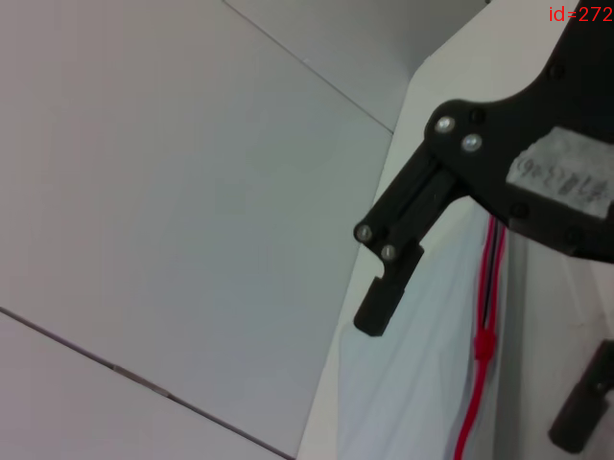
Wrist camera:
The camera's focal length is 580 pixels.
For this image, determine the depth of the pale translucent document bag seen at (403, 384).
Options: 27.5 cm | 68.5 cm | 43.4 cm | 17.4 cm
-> 43.4 cm
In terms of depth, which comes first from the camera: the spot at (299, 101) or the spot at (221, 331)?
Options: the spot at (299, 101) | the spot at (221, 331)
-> the spot at (221, 331)
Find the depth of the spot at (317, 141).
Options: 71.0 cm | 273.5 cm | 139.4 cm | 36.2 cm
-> 71.0 cm
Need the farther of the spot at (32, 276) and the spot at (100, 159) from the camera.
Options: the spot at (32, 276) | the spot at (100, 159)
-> the spot at (100, 159)
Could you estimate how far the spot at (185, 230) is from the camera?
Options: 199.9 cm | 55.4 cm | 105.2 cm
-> 55.4 cm
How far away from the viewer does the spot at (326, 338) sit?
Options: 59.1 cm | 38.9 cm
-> 59.1 cm
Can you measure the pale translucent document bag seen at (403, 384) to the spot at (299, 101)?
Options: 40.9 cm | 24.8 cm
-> 40.9 cm
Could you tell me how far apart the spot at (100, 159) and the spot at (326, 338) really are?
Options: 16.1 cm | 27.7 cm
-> 27.7 cm
